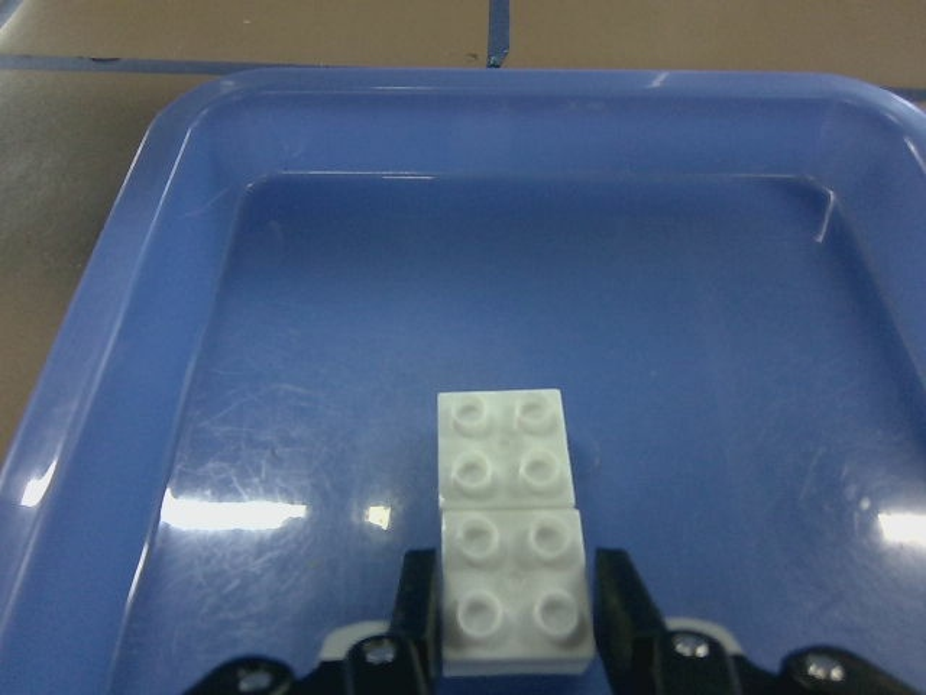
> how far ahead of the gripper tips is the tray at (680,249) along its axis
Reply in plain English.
Moving straight along its axis, the tool tip reaches the level of the tray at (680,249) after 8.1 cm.
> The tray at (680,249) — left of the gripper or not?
No
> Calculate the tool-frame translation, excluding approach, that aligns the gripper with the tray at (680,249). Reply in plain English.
To line the gripper up with the tray at (680,249) in its own frame, it should move 6.2 cm to the right and 8.3 cm up.
